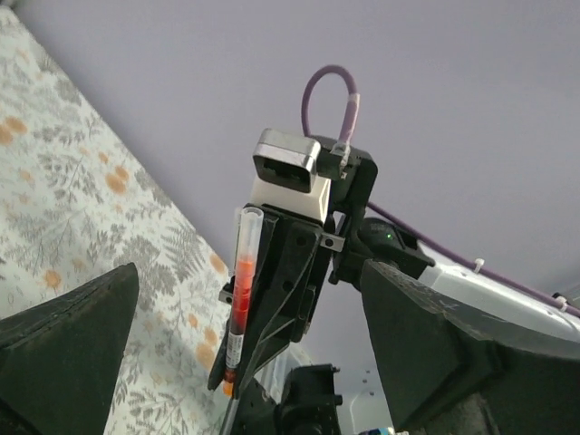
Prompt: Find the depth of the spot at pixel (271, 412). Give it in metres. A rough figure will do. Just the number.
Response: 0.51

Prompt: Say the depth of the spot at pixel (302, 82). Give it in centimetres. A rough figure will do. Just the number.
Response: 67

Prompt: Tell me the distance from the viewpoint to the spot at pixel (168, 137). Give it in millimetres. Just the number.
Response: 715

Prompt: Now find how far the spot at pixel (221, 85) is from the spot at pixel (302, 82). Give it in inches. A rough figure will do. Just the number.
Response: 6

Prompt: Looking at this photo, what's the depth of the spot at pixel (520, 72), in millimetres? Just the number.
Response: 634

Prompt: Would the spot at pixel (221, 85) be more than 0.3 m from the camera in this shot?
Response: Yes

